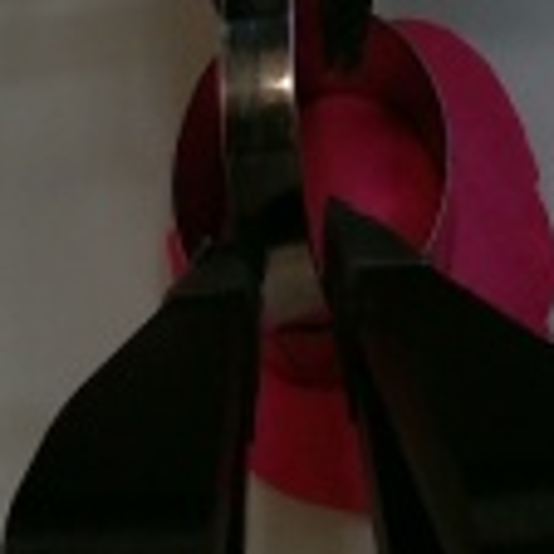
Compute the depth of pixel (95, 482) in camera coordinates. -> 3.0 inches.
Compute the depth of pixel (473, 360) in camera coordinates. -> 3.8 inches.
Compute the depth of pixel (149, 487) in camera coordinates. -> 3.0 inches.
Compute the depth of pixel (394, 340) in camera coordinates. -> 4.1 inches.
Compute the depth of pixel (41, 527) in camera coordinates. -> 2.9 inches.
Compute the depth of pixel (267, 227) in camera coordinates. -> 4.6 inches.
